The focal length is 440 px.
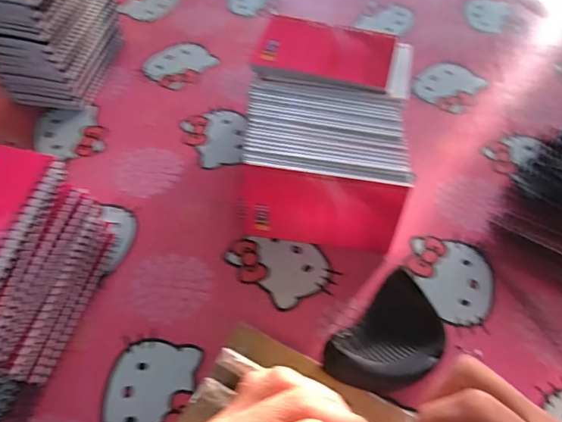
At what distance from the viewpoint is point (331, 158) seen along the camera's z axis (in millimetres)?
359

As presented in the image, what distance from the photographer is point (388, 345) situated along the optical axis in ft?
1.099

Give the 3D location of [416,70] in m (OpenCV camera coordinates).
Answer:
(0.163, -0.169, 0.532)

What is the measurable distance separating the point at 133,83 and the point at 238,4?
195 millimetres

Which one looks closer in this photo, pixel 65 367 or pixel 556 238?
pixel 65 367

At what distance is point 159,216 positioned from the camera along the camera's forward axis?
0.414 metres

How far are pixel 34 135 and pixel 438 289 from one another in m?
0.431

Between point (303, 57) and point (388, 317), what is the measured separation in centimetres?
24.7

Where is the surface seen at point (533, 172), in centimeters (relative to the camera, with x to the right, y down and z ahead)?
(24.8, -3.8, 43.6)

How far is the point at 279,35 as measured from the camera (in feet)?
1.413

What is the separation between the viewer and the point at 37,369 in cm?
31.5

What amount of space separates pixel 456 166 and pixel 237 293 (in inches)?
10.21

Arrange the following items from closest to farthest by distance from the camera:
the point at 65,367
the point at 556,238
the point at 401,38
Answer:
the point at 65,367, the point at 556,238, the point at 401,38

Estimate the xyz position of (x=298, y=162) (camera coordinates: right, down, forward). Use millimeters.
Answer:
(14, -39, 355)

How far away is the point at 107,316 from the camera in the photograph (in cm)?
35.8

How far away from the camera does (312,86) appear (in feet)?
1.317

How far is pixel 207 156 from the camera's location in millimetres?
453

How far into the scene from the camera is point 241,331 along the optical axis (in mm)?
343

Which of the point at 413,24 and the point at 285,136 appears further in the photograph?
the point at 413,24

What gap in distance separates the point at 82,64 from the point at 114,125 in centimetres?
7.2

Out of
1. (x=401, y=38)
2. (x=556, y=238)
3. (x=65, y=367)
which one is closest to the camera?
(x=65, y=367)

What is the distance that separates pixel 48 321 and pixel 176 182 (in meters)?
0.174
